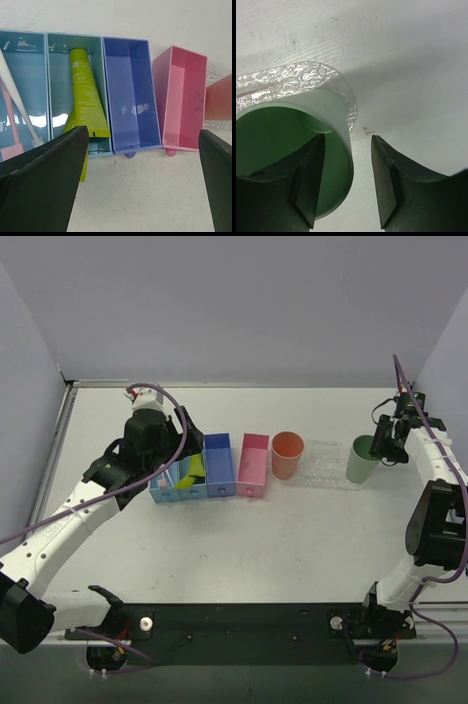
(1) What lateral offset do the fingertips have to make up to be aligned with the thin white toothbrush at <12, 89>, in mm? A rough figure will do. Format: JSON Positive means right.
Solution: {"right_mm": -169}
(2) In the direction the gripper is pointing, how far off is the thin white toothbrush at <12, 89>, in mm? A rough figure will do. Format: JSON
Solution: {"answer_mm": 117}
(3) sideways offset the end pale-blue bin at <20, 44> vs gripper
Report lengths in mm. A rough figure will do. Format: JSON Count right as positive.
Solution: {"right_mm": -175}
